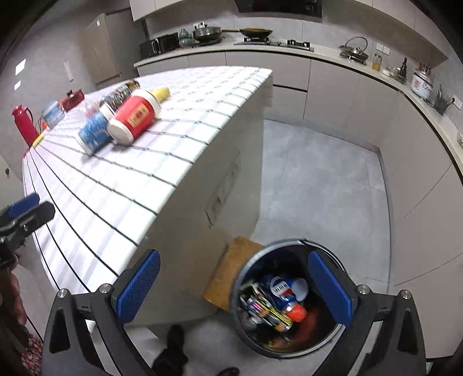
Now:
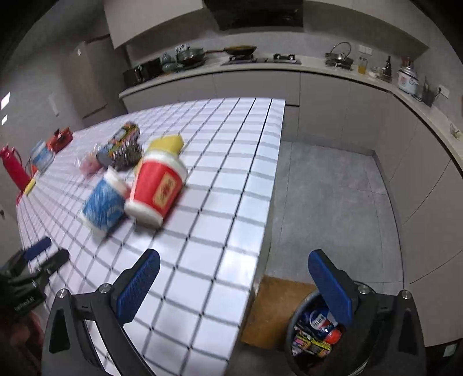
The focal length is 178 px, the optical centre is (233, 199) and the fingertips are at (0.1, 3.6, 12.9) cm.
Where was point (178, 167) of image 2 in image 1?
[153, 102]
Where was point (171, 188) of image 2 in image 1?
[144, 114]
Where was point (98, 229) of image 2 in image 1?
[86, 146]
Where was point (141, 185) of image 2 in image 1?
[122, 111]
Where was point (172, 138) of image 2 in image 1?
[160, 89]
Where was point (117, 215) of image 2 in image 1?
[103, 136]
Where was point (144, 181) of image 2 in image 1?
[125, 108]
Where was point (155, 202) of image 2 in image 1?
[128, 121]
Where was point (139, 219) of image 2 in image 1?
[118, 141]
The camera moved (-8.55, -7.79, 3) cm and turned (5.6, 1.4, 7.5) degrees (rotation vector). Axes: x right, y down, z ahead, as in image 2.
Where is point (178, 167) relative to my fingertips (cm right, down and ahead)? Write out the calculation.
Match in image 1: (153, 102)
Lens distortion: too large to triangulate
Depth by eye: about 22.1 cm
Right of the camera: about -7.1 cm
Down from the camera: about -4.1 cm
Offset = (right, down, depth) - fingertips = (-7.1, -4.1, 22.1) - (0.1, 3.6, 12.9) = (-7.2, -7.7, 9.2) cm
Between the fingers? no
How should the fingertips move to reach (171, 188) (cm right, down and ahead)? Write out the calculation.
Match in image 1: (144, 114)
Lens distortion: too large to triangulate
Depth by eye: about 21.4 cm
Right of the camera: about -7.7 cm
Down from the camera: about -1.4 cm
Offset = (right, down, depth) - fingertips = (-7.7, -1.4, 21.4) - (0.1, 3.6, 12.9) = (-7.8, -5.0, 8.5) cm
Between the fingers? no
